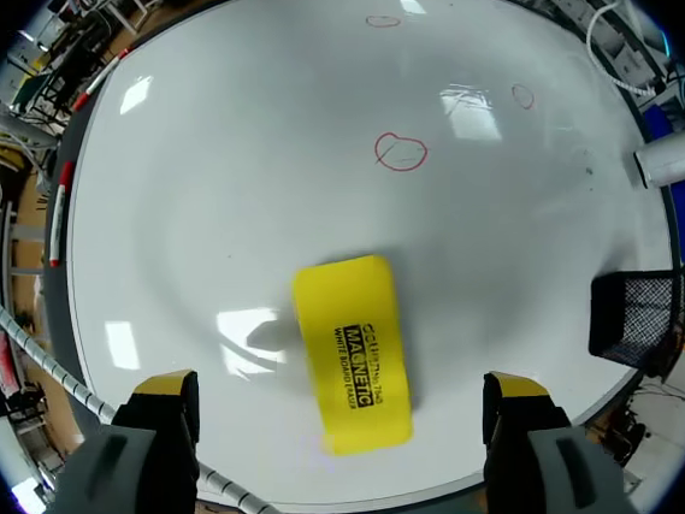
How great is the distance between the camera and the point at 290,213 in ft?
0.500

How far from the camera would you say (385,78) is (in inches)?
6.29

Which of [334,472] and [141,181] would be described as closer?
[334,472]

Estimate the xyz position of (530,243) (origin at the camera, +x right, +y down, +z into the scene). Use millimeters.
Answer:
(135, -11, 146)

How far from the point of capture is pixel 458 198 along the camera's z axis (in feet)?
0.493

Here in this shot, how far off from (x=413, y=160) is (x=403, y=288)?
8.2 cm

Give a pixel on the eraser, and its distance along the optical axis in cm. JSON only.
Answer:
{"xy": [353, 349], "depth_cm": 11.9}

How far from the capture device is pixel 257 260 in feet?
0.493

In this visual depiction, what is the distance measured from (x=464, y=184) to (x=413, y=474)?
0.705 feet

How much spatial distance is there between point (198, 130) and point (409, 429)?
25.4cm

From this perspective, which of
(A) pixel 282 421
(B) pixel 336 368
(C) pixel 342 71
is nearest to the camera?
(B) pixel 336 368

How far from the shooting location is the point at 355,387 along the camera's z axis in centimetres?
11.7

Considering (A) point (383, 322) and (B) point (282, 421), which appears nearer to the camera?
(A) point (383, 322)

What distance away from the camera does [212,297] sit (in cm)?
14.9

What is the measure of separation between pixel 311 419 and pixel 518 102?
305mm

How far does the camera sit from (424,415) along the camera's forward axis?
0.455 ft

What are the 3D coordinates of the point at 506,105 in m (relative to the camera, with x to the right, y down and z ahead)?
(0.141, -0.133, 0.156)

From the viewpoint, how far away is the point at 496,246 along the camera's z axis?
14.7 centimetres
